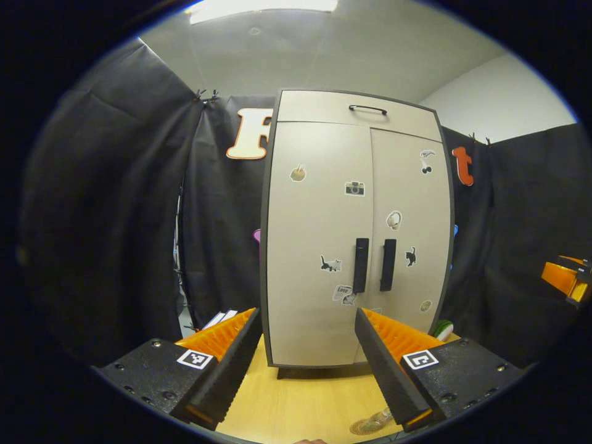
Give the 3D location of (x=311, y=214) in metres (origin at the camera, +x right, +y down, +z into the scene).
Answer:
(0.034, -0.019, 0.451)

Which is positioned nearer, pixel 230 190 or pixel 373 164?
pixel 373 164

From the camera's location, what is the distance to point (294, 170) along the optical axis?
0.455 m

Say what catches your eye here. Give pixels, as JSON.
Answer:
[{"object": "table", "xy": [311, 401]}]

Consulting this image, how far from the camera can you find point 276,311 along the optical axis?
1.476 ft

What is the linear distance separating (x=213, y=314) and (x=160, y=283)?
0.302 m

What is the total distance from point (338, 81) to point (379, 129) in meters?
1.716

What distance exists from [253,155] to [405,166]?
1.934 ft

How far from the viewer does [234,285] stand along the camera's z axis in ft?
2.667

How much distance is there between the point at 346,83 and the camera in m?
1.507

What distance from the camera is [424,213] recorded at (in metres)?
0.441

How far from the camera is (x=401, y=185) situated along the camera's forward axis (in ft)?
1.462

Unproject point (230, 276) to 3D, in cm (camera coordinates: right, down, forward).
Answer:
(-29.1, 27.2, 81.1)

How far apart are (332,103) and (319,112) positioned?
0.189 feet

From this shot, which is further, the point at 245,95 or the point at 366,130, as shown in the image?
the point at 245,95

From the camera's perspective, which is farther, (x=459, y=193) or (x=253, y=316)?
(x=459, y=193)

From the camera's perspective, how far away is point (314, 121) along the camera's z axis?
0.459m

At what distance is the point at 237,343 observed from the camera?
0.302 feet
